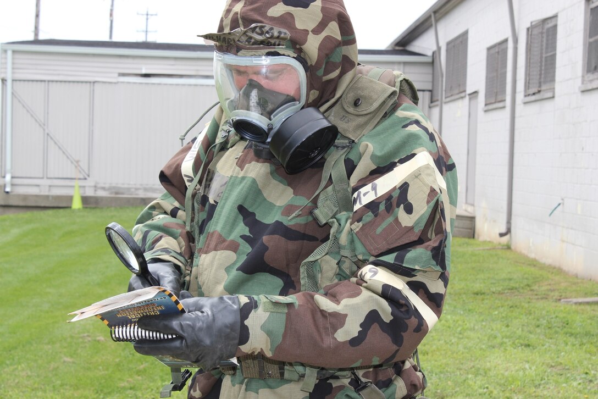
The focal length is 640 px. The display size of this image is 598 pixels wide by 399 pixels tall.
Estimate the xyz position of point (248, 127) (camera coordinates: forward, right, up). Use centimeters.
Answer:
(219, -17, 25)

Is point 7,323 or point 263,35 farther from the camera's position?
point 7,323

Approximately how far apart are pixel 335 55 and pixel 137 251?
94cm

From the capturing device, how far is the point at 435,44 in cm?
1659

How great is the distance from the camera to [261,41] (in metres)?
2.11

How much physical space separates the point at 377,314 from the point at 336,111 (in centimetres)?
74

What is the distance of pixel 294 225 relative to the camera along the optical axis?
6.66ft

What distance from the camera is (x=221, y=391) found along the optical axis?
2074 mm

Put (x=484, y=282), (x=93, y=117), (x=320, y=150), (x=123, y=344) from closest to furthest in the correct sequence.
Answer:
(x=320, y=150)
(x=123, y=344)
(x=484, y=282)
(x=93, y=117)

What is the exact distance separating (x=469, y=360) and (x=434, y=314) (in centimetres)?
374

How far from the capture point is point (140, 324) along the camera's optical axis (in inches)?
66.5

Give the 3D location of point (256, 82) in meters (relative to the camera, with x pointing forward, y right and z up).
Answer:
(2.14, -0.14, 0.39)

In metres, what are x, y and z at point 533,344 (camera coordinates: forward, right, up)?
(5.55, 2.04, -1.26)

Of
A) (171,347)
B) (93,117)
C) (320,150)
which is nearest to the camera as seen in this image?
(171,347)

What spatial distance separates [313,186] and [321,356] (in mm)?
586

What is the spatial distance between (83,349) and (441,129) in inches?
479

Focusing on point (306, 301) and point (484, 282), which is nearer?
point (306, 301)

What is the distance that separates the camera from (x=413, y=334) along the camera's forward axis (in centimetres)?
176

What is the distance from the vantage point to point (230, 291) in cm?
206

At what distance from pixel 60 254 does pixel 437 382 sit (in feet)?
26.2

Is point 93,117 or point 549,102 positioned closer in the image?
point 549,102

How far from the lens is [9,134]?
58.0 ft

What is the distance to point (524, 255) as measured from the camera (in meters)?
10.4
